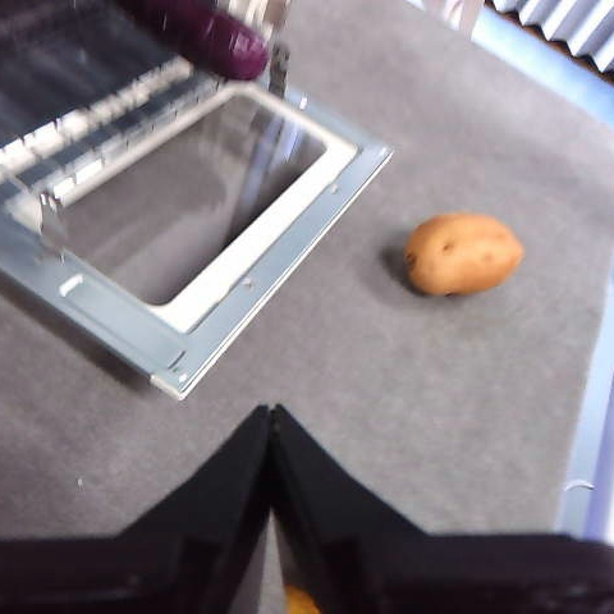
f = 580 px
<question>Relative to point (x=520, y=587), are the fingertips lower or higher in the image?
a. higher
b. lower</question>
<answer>a. higher</answer>
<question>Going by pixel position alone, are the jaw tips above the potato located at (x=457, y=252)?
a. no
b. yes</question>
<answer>a. no</answer>
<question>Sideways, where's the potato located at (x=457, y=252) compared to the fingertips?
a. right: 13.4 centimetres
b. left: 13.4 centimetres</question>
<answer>a. right: 13.4 centimetres</answer>
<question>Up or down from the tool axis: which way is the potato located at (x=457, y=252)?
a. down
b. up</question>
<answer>a. down</answer>
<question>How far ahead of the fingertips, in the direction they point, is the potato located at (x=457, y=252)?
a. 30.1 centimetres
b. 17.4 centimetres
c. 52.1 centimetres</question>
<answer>a. 30.1 centimetres</answer>
